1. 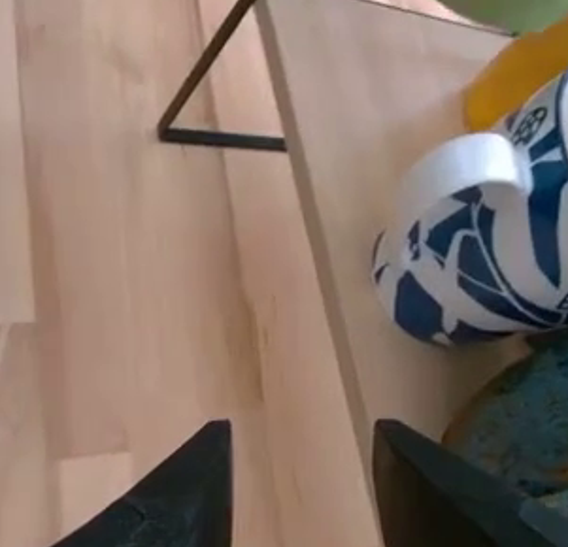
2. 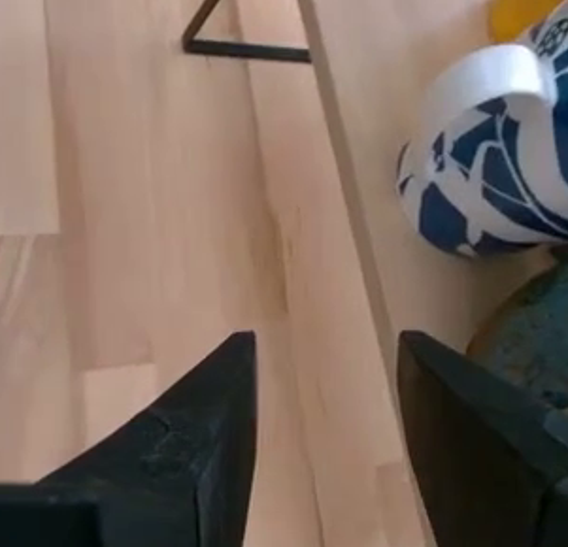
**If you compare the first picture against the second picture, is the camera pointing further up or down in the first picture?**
up

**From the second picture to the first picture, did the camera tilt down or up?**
up

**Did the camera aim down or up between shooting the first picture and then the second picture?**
down

